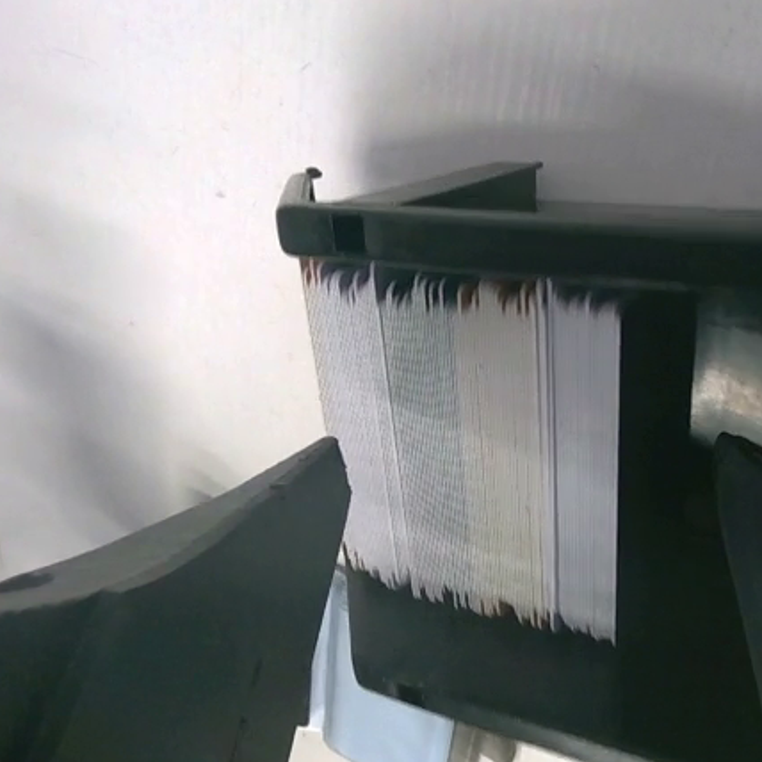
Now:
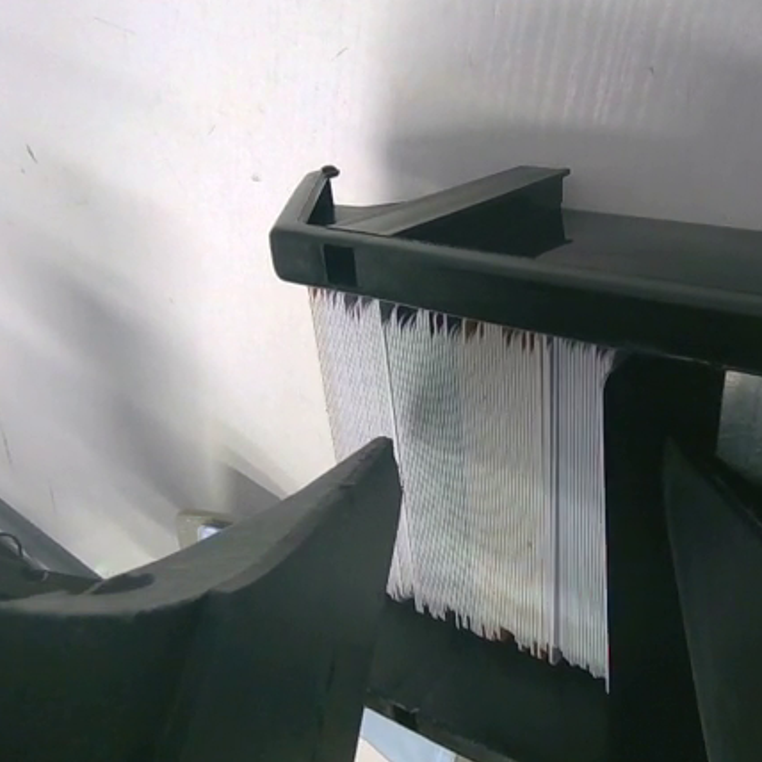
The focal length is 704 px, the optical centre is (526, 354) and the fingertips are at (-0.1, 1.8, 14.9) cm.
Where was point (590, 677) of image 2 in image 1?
[592, 640]
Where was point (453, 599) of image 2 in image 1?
[450, 579]
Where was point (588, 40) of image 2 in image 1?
[537, 44]
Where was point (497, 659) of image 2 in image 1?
[497, 634]
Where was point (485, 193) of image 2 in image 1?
[465, 180]
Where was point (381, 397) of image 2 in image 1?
[376, 375]
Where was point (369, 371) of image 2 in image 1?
[364, 350]
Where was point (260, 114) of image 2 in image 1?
[224, 132]
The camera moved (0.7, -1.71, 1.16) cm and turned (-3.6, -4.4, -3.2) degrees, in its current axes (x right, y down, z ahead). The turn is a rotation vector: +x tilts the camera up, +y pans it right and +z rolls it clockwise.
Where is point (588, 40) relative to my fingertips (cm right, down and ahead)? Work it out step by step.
Match in image 1: (537, 44)
Lens distortion: small
Corrected for the turn = (537, 44) rotated by (3.6, 4.4, 3.2) degrees = (612, -9)
Shift in y = -9 - 40 = -49 px
Pixels from centre = -9 - 354 = -363 px
Depth = (focal length * move down - pixels from centre * move ahead) / shift = (704 * (-1.71) - (-363) * 1.16) / (-49) = (-1203.84 - (-421.08)) / (-49) = -782.76 / (-49) = 16.0 cm
Right of the camera = (x - centre x) * depth / focal length = (588 - 526) * 16.0 / 704 = 1.4 cm
Down from the camera = (y - centre y) * depth / focal length = (40 - 354) * 16.0 / 704 = -7.1 cm
From the fingertips = (right, down, depth) - fingertips = (1.4, -7.1, 16.0) - (-0.1, 1.8, 14.9) = (1.5, -8.9, 1.1) cm
Between the fingers? no
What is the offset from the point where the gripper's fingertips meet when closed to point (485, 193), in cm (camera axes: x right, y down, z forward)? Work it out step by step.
Match in image 1: (465, 180)
Lens distortion: small
Corrected for the turn = (465, 180) rotated by (3.6, 4.4, 3.2) degrees = (530, 131)
Shift in y = 131 - 193 = -62 px
Pixels from centre = 131 - 354 = -223 px
Depth = (focal length * move down - pixels from centre * move ahead) / shift = (704 * (-1.71) - (-223) * 1.16) / (-62) = (-1203.84 - (-258.68)) / (-62) = -945.16 / (-62) = 15.2 cm
Right of the camera = (x - centre x) * depth / focal length = (485 - 526) * 15.2 / 704 = -0.9 cm
Down from the camera = (y - centre y) * depth / focal length = (193 - 354) * 15.2 / 704 = -3.5 cm
From the fingertips = (right, down, depth) - fingertips = (-0.9, -3.5, 15.2) - (-0.1, 1.8, 14.9) = (-0.8, -5.3, 0.3) cm
Between the fingers? no
